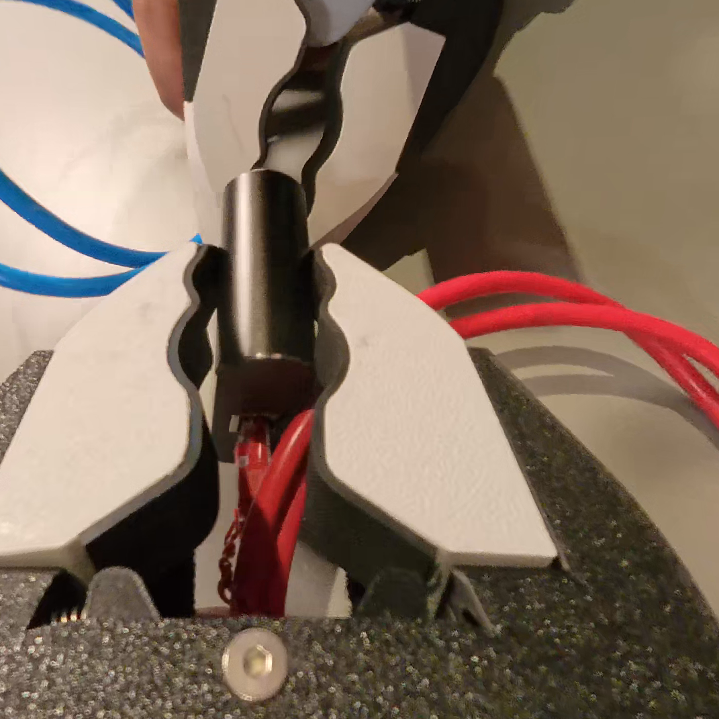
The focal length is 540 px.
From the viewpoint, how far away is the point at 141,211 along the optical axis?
21.1 centimetres

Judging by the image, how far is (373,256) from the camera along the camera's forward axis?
0.20m

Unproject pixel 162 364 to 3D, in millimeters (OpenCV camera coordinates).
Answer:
(-33, 1, 86)

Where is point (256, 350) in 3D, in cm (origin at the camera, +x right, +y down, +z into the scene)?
(-2.1, -0.2, 10.6)

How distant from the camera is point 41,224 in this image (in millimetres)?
136

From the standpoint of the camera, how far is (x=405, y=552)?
0.07 m

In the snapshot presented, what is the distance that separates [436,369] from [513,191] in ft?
0.46

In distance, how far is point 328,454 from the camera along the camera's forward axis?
0.08 m

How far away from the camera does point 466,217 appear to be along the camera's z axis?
0.676 ft

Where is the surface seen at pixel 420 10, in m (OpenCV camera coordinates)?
(0.017, -0.101, 0.151)

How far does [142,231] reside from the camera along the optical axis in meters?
0.21

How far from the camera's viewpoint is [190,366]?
97 mm

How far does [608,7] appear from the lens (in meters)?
0.24
